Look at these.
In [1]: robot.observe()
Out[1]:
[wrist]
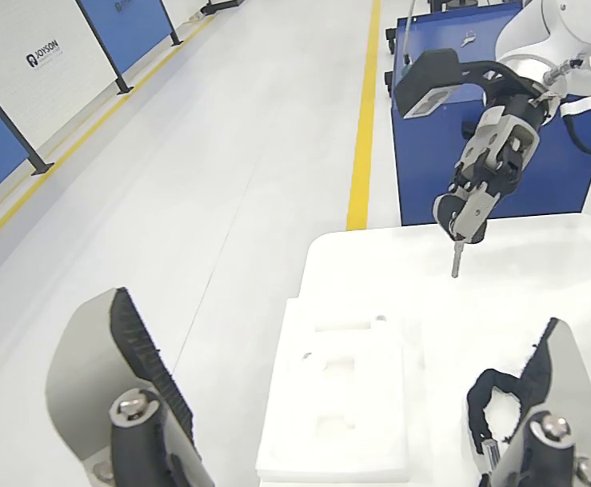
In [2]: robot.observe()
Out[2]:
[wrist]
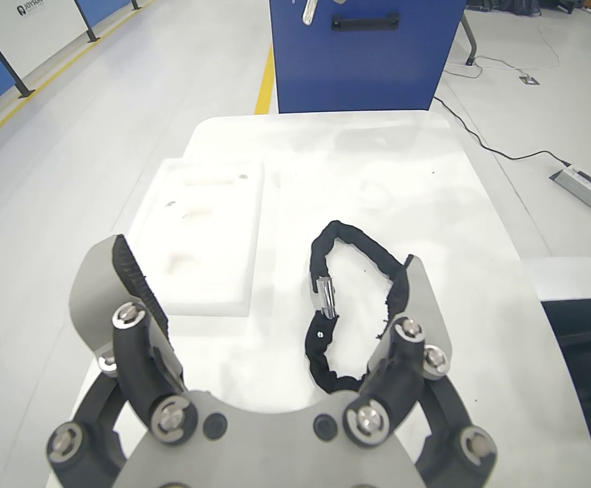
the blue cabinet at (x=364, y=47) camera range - 58 cm
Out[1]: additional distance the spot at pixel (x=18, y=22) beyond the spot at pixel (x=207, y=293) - 147 cm
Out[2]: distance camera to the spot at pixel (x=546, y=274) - 66 cm
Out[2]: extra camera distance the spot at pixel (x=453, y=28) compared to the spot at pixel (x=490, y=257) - 15 cm
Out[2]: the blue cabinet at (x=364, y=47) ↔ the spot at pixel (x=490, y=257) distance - 52 cm
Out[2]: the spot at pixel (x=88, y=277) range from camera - 8 cm
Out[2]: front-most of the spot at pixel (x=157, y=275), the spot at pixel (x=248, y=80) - The spot at pixel (x=157, y=275)
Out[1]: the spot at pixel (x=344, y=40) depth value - 381 cm
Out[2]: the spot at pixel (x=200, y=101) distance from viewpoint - 188 cm
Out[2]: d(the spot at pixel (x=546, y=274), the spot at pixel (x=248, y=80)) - 217 cm
